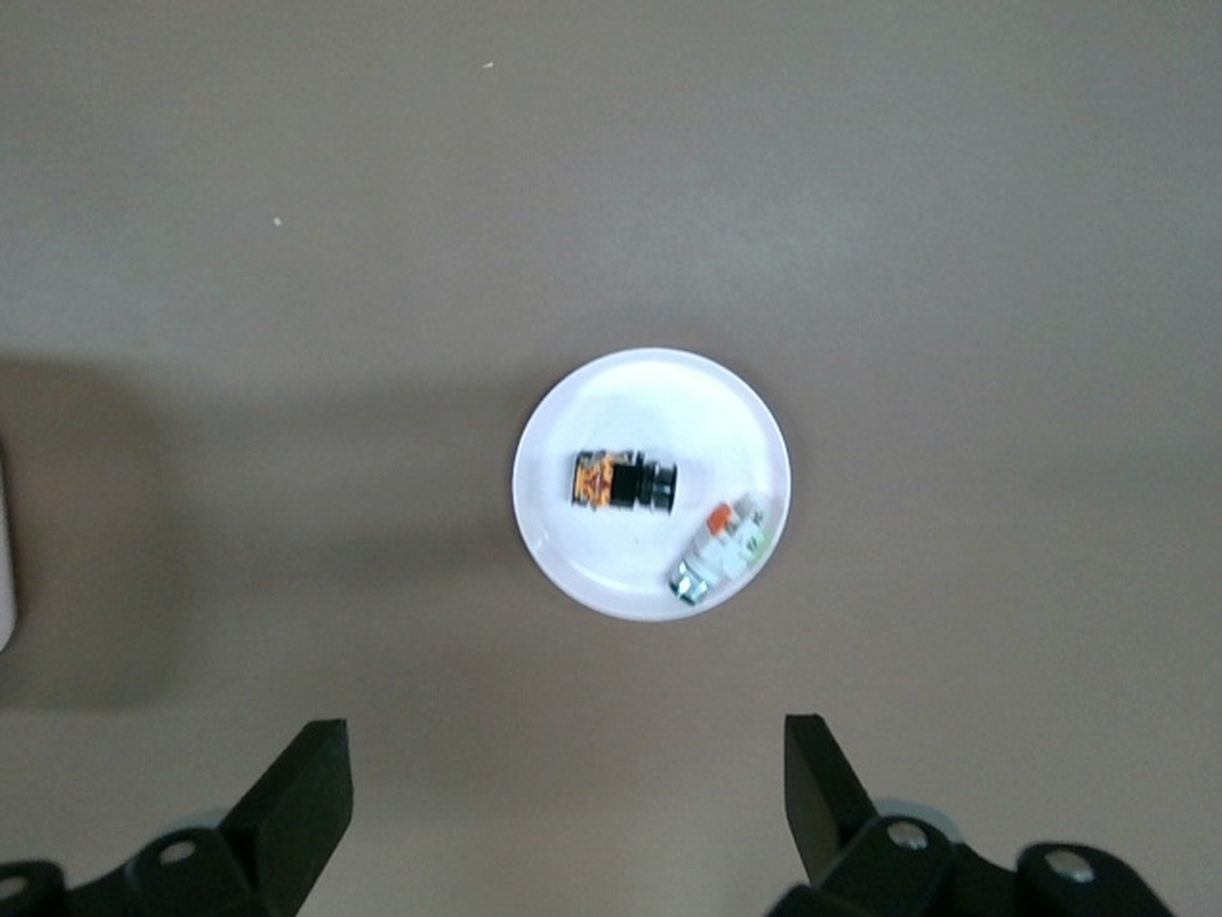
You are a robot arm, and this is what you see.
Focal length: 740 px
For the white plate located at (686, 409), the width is 18.5 cm.
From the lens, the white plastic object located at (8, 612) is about 50.9 cm away.
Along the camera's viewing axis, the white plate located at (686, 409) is 49.7 cm out.
